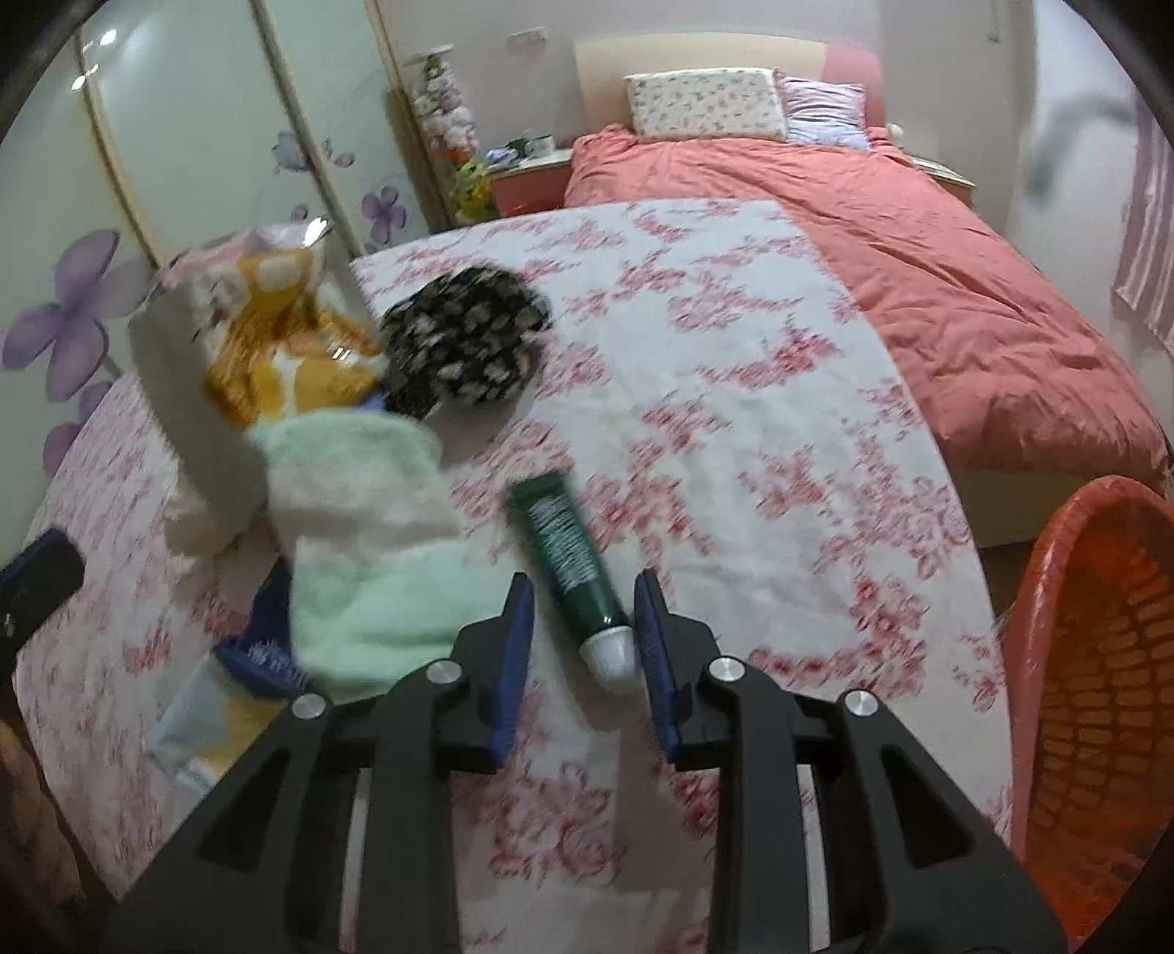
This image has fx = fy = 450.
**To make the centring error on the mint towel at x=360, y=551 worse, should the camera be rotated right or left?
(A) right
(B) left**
A

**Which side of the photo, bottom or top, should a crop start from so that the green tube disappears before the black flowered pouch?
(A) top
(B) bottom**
B

